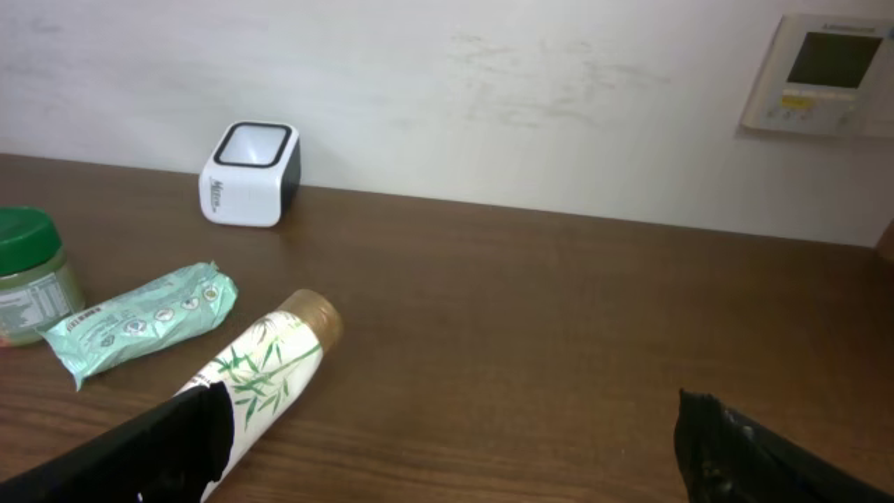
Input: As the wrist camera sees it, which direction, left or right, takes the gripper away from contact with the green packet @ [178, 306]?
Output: Right
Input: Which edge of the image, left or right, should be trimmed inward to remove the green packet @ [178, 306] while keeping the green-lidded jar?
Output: Right
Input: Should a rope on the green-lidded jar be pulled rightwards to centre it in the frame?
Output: Yes
